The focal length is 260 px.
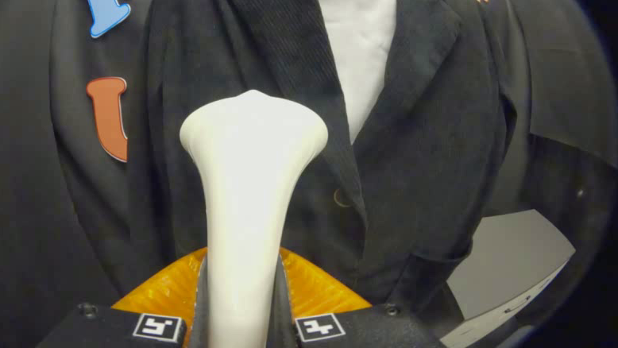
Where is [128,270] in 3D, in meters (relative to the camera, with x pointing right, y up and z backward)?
(-0.718, -0.494, -0.830)

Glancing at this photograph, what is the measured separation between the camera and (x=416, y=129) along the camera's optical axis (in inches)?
9.17

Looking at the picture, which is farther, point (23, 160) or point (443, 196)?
point (23, 160)

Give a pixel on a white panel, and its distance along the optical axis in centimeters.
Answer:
[361,41], 20.2 centimeters

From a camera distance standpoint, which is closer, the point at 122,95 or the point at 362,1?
the point at 362,1

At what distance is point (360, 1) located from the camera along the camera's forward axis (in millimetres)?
191

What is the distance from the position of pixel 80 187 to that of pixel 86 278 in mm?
431

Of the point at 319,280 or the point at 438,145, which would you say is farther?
the point at 438,145

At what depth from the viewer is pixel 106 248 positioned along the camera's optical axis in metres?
0.726

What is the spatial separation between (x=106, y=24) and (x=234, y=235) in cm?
88.1

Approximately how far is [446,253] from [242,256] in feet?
0.790

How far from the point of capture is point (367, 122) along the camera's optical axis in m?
0.219

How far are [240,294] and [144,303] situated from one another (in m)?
0.042

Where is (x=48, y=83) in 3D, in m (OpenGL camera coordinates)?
(-0.815, 0.329, -0.468)

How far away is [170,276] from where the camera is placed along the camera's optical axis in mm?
100

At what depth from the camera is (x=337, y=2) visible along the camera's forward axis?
0.191m

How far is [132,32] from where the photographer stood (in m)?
0.522

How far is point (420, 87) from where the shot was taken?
20.4 cm
